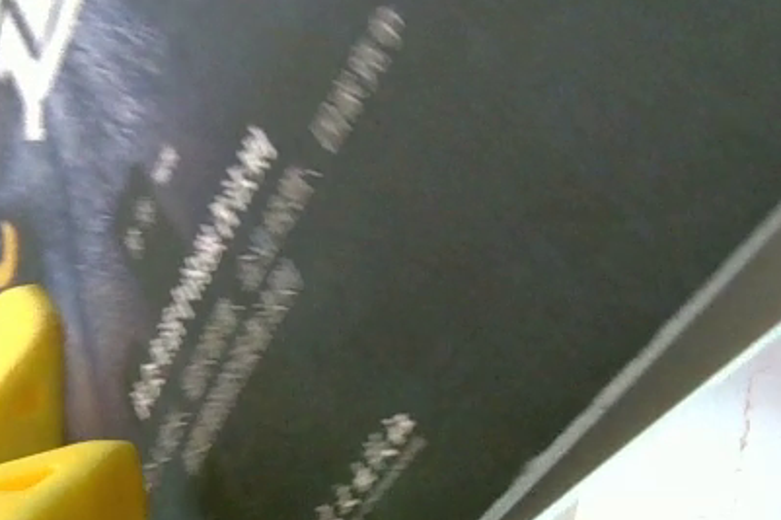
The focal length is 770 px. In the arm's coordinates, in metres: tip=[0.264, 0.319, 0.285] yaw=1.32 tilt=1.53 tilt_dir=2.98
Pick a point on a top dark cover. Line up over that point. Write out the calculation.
Top dark cover: pixel (376, 74)
Going straight down, the gripper lands: right of the picture
Error right in the picture ≈ 0.046 m (measured parallel to the ground, though from here the point appears left of the landing spot)
Error up in the picture ≈ 0.002 m
Picture right, in the arm's axes = (cos(yaw), sin(yaw)) = (cos(1.32), sin(1.32)) = (0.248, 0.969)
Picture up, in the arm's axes = (-sin(yaw), cos(yaw)) = (-0.969, 0.248)
Move = error right × picture right + error up × picture up = 0.046 × (0.248, 0.969) + 0.002 × (-0.969, 0.248) = (0.009, 0.045) m
Target = tip + move = (0.264, 0.319) + (0.009, 0.045) = (0.273, 0.364) m
Distance to move = √(0.009² + 0.045²) = 0.046 m
Lined up already (within 0.02 m)? 0.046 ≥ 0.02, so no
